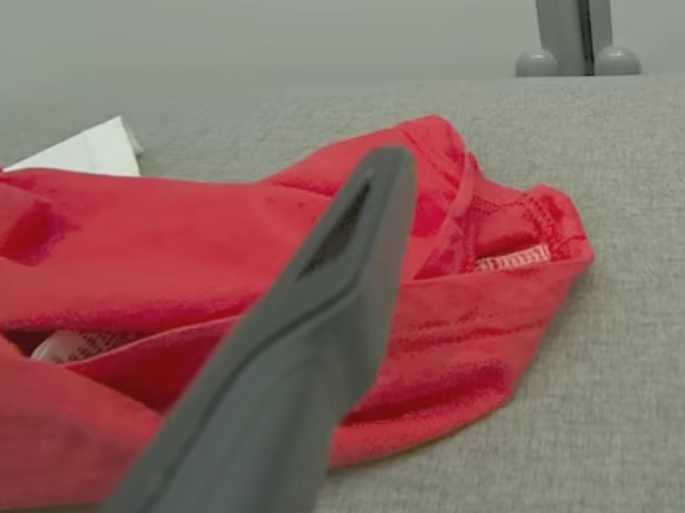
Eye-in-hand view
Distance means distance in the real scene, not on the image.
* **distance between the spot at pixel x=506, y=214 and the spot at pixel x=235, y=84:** 23.0 inches
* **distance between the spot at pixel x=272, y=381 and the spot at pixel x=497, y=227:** 7.4 inches
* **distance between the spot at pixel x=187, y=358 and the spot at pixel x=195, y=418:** 5.4 inches
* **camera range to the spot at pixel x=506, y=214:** 10.2 inches
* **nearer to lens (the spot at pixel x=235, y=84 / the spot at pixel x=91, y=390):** the spot at pixel x=91, y=390
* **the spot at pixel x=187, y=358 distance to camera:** 8.2 inches
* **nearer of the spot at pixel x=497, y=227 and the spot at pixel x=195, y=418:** the spot at pixel x=195, y=418
